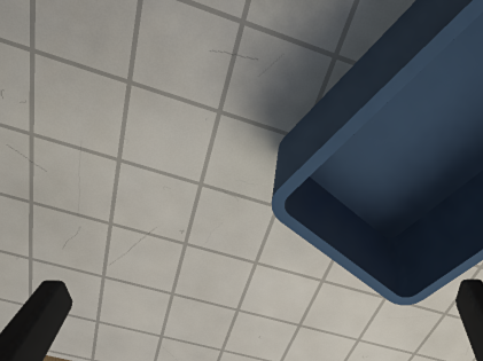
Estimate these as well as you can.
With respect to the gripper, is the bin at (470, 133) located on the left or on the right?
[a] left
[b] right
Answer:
b
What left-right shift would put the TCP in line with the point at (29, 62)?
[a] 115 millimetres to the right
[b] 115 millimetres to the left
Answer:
b
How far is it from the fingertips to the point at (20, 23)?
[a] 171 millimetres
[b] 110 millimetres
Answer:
a
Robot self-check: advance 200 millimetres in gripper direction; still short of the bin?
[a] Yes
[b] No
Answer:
b
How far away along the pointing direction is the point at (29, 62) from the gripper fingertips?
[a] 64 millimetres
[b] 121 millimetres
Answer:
b
